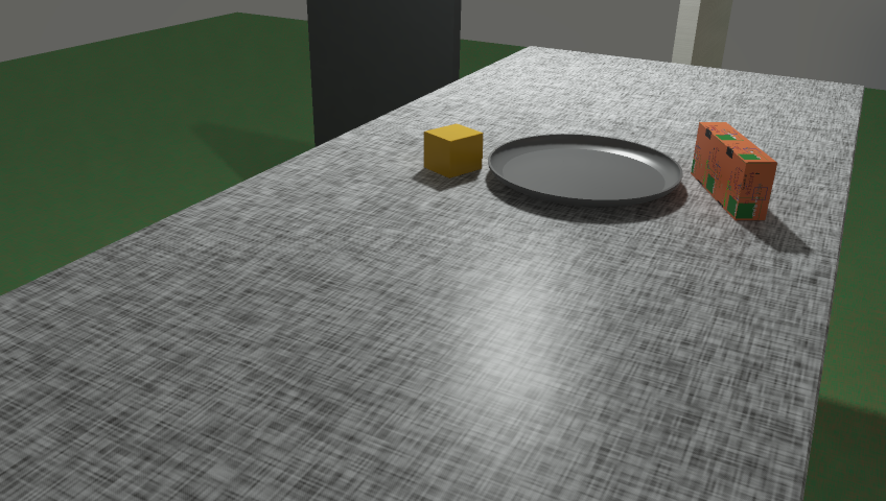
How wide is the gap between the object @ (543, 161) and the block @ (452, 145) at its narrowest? ~0.8 centimetres
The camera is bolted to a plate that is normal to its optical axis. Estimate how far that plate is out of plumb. ~26 deg
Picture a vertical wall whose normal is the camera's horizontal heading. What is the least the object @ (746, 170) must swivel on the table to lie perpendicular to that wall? ~3 deg
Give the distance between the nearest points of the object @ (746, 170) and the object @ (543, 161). ~2.3 centimetres
